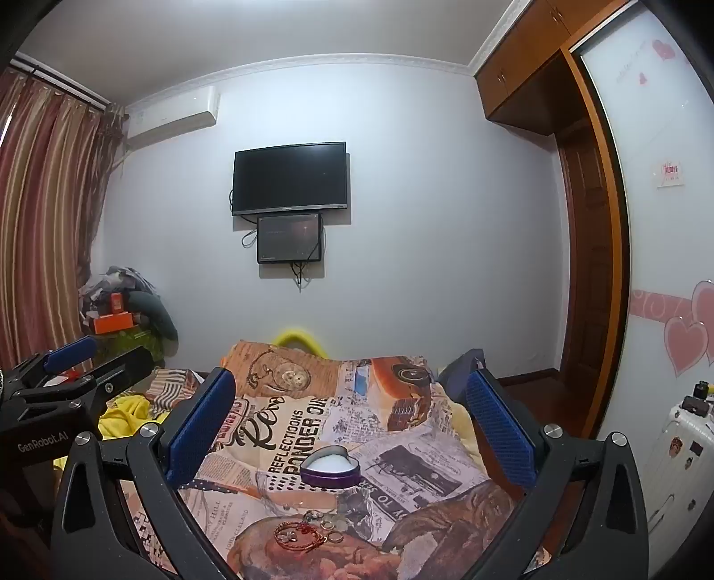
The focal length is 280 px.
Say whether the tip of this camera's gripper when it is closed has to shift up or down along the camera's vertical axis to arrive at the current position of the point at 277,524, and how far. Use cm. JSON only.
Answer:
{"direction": "down", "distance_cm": 28.3}

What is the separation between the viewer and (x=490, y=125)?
157.6 cm

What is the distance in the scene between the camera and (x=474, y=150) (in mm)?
1601

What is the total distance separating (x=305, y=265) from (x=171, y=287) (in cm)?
99.3

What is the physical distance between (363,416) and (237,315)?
1.329m

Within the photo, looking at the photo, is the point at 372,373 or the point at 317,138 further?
the point at 317,138

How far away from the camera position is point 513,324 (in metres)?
1.748

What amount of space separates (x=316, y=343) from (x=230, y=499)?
4.686 feet

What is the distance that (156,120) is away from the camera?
4.595 feet

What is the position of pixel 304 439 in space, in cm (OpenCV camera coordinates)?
(-9.2, 30.5, 52.2)

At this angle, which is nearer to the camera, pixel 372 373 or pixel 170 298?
pixel 372 373

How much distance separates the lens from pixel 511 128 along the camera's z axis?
1578 millimetres

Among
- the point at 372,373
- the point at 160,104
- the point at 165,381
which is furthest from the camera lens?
the point at 160,104

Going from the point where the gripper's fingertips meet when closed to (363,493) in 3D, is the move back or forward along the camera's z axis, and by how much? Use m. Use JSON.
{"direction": "forward", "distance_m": 0.219}

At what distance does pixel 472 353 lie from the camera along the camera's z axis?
1.550m

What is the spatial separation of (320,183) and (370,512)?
1600 millimetres

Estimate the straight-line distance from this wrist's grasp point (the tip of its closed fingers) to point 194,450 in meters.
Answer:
0.080

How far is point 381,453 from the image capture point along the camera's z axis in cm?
46.6

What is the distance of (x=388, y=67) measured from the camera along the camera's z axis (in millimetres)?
1522

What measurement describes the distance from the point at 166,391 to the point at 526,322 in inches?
90.86

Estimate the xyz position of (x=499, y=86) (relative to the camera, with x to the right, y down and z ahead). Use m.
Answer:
(1.034, -1.422, 1.254)

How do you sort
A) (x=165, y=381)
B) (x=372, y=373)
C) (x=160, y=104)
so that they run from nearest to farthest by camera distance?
1. (x=372, y=373)
2. (x=165, y=381)
3. (x=160, y=104)

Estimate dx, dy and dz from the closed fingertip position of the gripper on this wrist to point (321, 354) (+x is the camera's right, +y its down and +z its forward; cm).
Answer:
(-17.0, 33.5, 157.8)

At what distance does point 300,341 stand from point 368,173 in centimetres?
114.4

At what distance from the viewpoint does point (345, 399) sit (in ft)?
2.544

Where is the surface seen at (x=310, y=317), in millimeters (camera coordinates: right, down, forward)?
(-234, 140, 1712)
